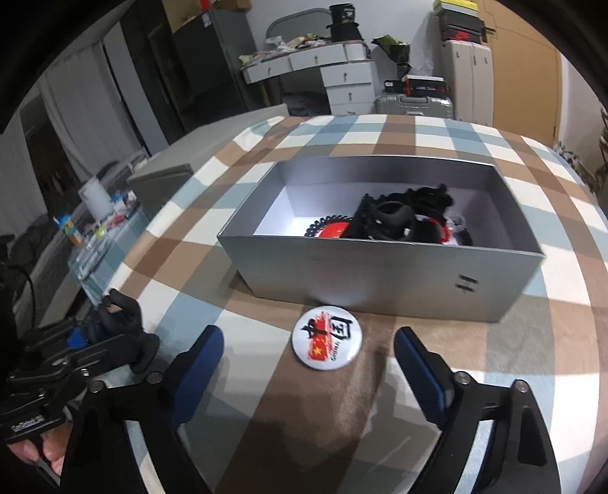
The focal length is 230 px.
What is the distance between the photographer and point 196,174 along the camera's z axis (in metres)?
0.355

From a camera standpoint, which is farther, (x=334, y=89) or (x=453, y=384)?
(x=334, y=89)

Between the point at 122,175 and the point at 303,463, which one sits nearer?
the point at 303,463

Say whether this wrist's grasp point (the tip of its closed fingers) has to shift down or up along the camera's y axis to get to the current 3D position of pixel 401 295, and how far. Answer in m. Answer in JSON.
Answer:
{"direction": "up", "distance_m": 0.019}

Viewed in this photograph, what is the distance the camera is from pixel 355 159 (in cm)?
16.5

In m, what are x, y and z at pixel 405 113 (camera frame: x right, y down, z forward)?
(0.543, -0.852, 1.054)

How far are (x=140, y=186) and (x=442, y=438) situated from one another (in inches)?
29.47

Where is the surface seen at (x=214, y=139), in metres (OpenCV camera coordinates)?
(-0.207, -0.267, 0.425)

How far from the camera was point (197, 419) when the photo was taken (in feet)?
0.384

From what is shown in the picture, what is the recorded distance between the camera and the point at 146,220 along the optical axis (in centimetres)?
68.9

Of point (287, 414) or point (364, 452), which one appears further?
point (287, 414)

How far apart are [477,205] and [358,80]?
1.562m

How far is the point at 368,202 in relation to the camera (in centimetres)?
17.1

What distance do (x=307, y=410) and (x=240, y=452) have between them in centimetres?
5.0

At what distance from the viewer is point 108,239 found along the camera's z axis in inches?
23.22

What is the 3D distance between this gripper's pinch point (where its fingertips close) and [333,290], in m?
0.026

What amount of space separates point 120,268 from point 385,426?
1.165 feet

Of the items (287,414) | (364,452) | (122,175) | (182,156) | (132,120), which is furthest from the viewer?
(132,120)

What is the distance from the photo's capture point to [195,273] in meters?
0.212

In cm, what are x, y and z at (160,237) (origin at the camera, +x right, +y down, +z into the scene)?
(-21.5, -3.8, 28.6)

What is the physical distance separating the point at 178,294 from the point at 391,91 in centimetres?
152.1

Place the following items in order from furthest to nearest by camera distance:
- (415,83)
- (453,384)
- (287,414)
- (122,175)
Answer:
1. (122,175)
2. (415,83)
3. (287,414)
4. (453,384)

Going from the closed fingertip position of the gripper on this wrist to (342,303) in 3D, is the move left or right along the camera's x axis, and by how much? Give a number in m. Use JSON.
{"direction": "right", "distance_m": 0.019}

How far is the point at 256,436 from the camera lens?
0.350 feet

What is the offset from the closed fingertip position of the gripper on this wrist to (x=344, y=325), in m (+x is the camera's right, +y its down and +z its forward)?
(0.020, 0.001, 0.010)

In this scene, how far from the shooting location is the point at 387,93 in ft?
3.536

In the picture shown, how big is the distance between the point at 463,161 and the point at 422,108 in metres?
1.268
